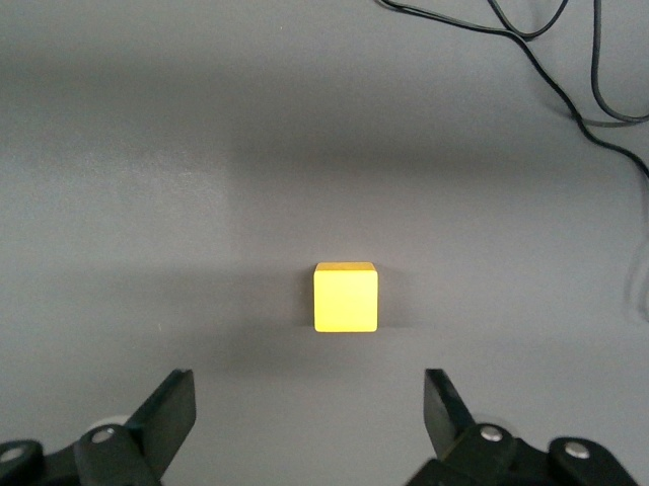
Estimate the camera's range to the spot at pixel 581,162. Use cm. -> 34.5
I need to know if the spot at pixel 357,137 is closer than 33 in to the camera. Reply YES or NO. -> YES
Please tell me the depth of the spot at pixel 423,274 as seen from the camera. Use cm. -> 35.7
